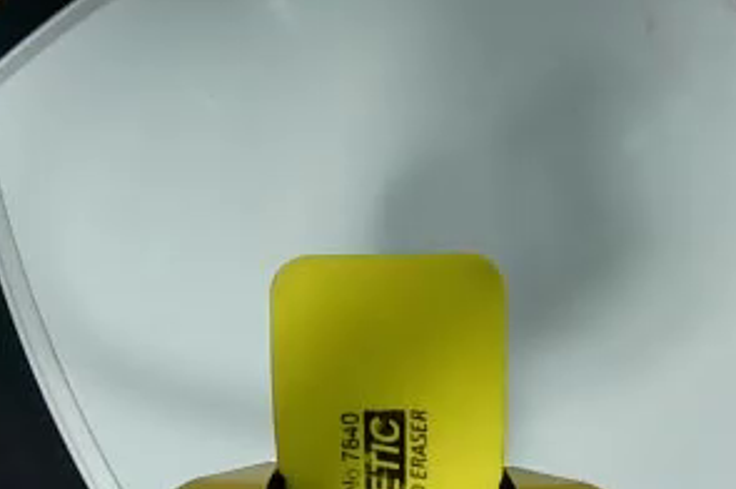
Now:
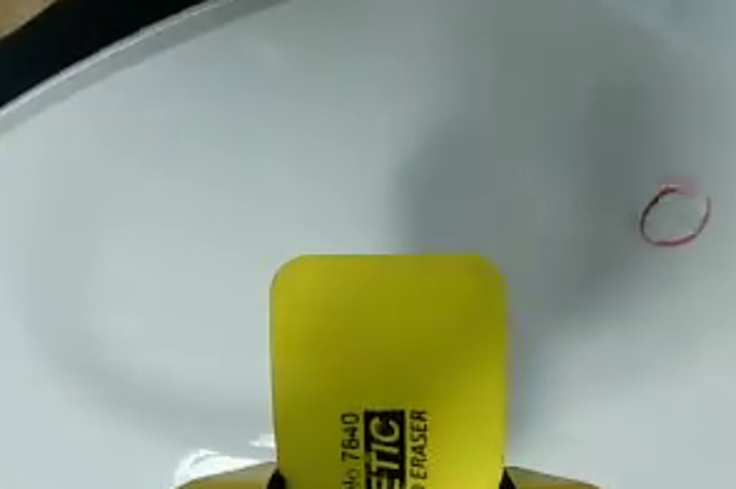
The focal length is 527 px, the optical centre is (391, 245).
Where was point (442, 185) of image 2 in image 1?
out of view
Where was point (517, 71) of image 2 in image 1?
out of view
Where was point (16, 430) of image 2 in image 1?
[144, 309]
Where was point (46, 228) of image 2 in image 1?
[177, 65]
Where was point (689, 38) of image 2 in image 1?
out of view
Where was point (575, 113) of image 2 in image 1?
out of view
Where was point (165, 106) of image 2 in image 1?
out of view
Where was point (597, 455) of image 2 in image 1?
out of view
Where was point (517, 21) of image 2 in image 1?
out of view
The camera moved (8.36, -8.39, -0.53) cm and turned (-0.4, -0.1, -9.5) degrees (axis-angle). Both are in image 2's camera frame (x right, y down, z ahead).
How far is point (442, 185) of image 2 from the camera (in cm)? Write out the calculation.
Same point in image 1: out of view, so can't triangulate
Depth: about 20.1 cm
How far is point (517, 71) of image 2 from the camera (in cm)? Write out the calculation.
Same point in image 1: out of view, so can't triangulate
Depth: about 20.3 cm
